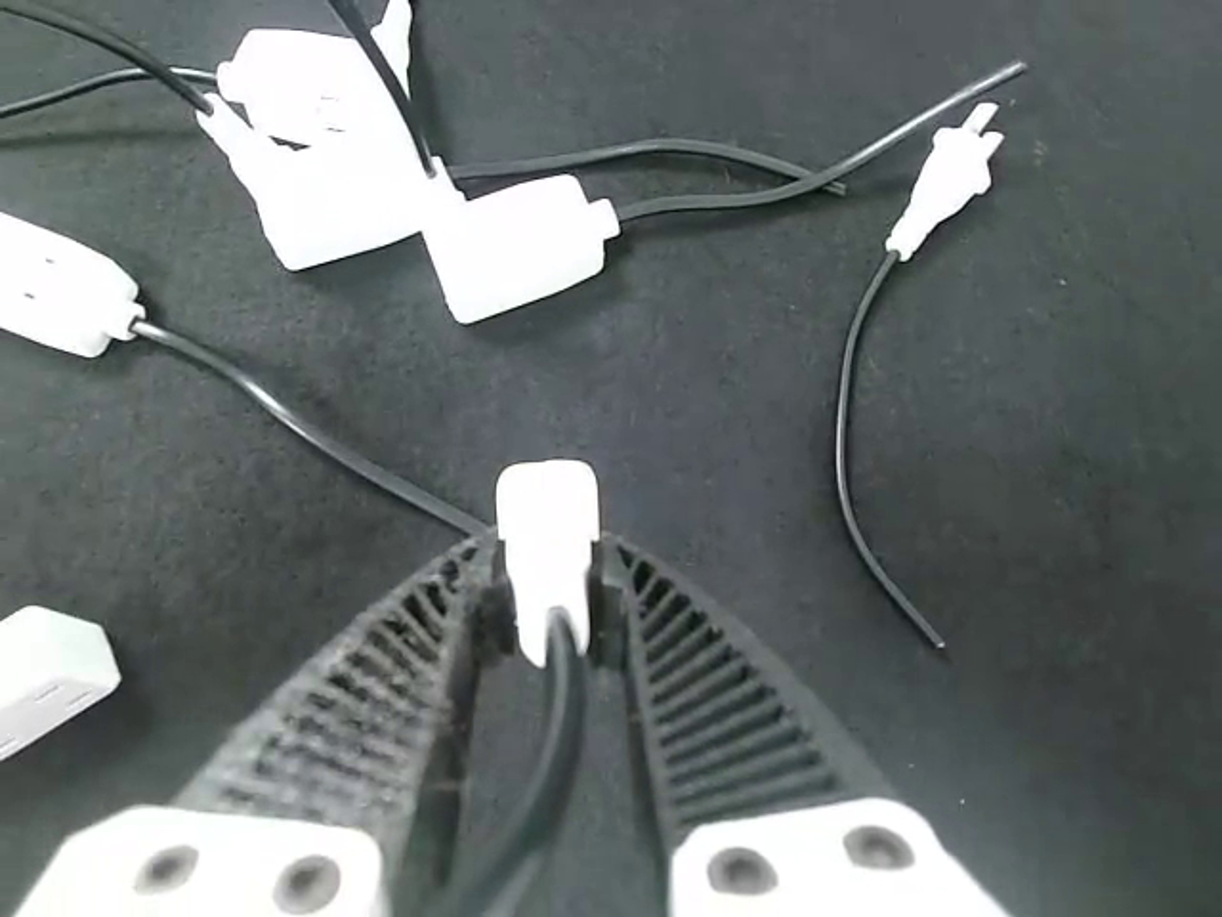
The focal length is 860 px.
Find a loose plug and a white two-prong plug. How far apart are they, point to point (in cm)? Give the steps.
Loose plug: at (949, 172), depth ~ 26.0 cm
White two-prong plug: at (548, 522), depth ~ 13.1 cm
Gap in the image plane ~ 14.6 cm
Depth gap = 26.0 - 13.1 = 12.9 cm
Distance = sqrt(gap in the image plane**2 + depth gap**2) = sqrt(14.6**2 + 12.9**2) = 19.5 cm
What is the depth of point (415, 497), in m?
0.247
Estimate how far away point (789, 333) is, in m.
0.261
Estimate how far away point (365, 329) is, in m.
0.265
